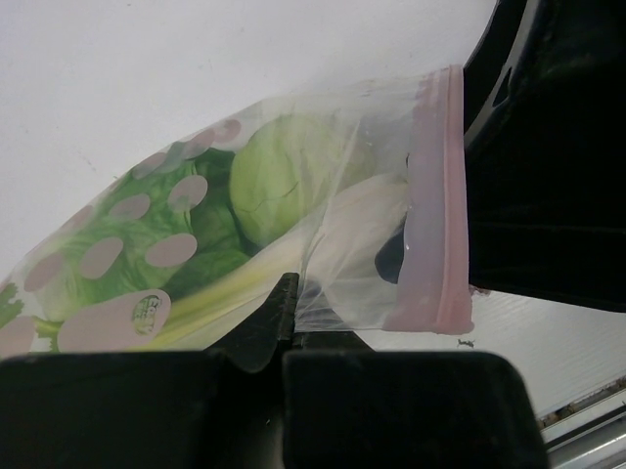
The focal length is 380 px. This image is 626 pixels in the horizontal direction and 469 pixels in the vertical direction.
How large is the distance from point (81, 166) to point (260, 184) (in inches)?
8.27

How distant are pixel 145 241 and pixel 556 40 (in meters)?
0.20

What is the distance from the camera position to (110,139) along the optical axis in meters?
0.33

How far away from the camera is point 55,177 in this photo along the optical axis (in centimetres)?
33.5

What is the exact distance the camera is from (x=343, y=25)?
30.1 centimetres

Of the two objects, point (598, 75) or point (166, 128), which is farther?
point (166, 128)

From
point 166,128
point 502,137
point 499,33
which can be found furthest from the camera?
point 166,128

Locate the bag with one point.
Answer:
(323,245)

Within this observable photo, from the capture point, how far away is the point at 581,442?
280 millimetres

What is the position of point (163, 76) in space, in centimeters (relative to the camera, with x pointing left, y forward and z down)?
(12.8, 32.1, -13.8)

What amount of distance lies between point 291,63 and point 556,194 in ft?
0.85

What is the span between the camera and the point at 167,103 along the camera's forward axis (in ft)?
1.05

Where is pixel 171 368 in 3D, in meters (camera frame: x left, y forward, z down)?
(0.013, 0.033, 0.011)

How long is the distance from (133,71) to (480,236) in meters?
0.33

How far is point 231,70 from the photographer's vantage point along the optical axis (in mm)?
313

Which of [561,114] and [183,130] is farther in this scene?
[183,130]

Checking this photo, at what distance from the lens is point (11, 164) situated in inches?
13.39

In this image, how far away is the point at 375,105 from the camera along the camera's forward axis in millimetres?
290
